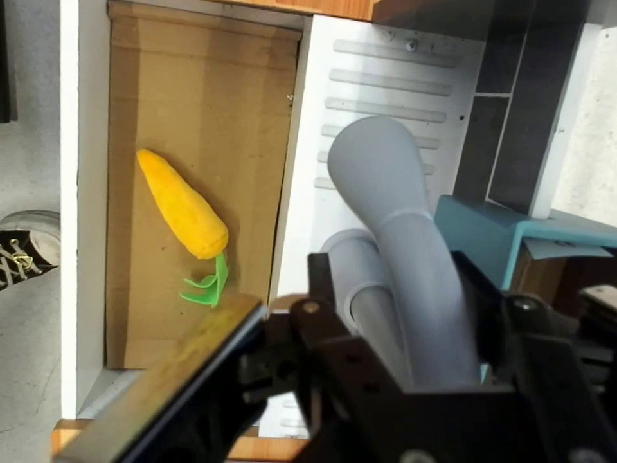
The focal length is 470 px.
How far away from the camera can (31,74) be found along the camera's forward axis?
81.3 cm

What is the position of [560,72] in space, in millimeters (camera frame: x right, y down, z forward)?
(123, -78, 230)

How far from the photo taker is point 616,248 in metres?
0.200

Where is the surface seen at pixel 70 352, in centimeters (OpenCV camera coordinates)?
(-18.4, 9.4, 36.6)

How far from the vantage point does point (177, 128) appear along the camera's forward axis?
39.8cm

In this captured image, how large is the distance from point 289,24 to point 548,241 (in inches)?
10.66

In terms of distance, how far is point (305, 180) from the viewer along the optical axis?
329 mm

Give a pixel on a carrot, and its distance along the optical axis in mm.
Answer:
[183, 209], 387 mm

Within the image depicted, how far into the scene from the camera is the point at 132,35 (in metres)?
0.369

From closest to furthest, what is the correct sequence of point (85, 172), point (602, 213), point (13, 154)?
point (85, 172), point (13, 154), point (602, 213)

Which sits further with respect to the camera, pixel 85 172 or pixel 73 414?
pixel 73 414

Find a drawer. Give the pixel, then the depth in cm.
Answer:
[69, 193], 33.3 cm

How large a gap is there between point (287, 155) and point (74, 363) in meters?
0.236

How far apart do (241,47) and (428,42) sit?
0.522ft

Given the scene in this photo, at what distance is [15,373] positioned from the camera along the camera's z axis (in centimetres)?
96.4

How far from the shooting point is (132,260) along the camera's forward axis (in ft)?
1.385

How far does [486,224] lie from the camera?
213mm

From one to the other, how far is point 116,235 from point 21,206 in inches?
23.17

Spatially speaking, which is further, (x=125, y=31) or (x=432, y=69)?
(x=125, y=31)
